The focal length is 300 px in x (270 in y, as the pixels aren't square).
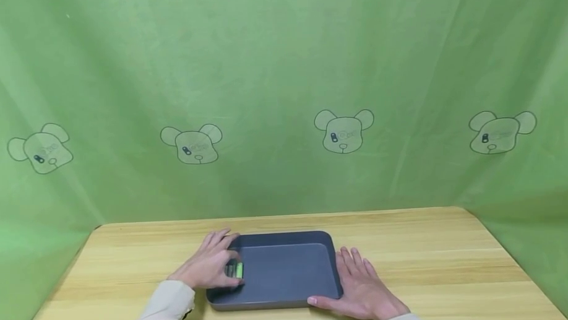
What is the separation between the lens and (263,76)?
1.811 feet

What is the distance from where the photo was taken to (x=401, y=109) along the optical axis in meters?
0.617

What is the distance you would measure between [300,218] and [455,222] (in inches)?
15.28

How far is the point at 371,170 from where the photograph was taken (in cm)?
73.1

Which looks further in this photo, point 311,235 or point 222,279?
point 311,235

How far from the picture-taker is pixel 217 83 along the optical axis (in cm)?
54.6

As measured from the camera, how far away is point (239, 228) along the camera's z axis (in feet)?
2.490

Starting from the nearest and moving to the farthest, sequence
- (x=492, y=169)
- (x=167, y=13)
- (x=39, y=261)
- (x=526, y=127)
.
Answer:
(x=167, y=13) < (x=39, y=261) < (x=526, y=127) < (x=492, y=169)

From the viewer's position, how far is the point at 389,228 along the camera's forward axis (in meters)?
0.743

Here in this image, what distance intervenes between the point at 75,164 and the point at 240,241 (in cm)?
42.6

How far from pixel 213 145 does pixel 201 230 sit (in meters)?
0.281

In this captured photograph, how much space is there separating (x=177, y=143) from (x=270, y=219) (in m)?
0.344

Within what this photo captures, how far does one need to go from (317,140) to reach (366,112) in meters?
0.118

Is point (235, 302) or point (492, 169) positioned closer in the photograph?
point (235, 302)

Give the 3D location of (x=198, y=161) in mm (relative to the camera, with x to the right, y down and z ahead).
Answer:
(-191, 3, 657)

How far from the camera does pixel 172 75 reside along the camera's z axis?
1.715 ft

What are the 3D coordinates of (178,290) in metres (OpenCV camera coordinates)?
(-0.175, 0.240, 0.481)

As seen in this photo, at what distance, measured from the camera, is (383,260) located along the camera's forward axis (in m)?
0.663

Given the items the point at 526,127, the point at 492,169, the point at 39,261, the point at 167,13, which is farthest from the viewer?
the point at 492,169

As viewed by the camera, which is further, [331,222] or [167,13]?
[331,222]

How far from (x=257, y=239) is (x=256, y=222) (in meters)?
0.073

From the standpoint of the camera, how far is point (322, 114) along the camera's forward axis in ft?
2.012

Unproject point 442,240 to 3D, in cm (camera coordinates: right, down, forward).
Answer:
(37.0, 21.0, 71.2)
